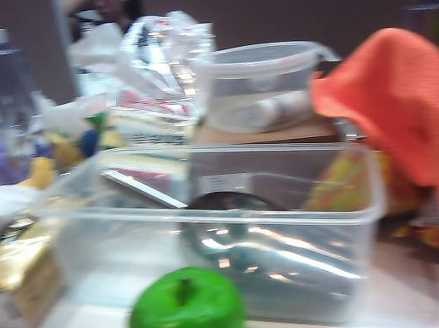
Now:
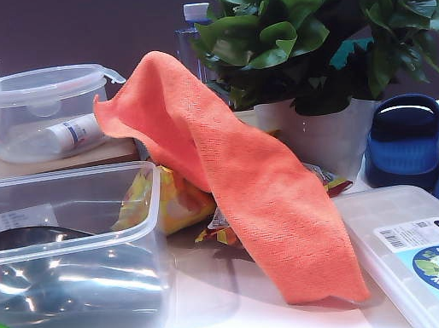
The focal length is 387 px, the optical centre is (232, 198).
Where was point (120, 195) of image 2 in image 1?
[314, 175]
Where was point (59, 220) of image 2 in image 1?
[254, 189]
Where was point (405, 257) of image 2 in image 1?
out of view
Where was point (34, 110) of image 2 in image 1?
[253, 83]
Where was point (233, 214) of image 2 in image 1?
out of view
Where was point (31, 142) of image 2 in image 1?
[240, 113]
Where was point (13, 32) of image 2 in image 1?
[229, 9]
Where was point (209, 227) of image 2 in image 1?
[415, 223]
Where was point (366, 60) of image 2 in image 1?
out of view
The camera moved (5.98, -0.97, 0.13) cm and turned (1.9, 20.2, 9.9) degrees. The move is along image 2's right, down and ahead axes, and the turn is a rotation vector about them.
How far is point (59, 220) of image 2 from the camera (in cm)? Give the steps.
In image 1: (254, 189)
Lens distortion: small
Without the rotation = (254, 189) rotated by (-1.9, -20.2, -9.9) degrees = (114, 210)
Disparity in x = 114 − 59 = 55 px
Pixels from centre = 114 − 232 = -118 px
Depth = (focal length × move right − pixels from centre × move ahead) ÷ disparity = (387 × 5.98 − (-118) × 0.13) ÷ 55 = (2314.26 − (-15.34)) ÷ 55 = 2329.6 ÷ 55 = 42.4 cm
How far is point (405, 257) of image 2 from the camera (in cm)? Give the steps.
In image 1: out of view, so can't triangulate
Depth by eye ≈ 31.7 cm
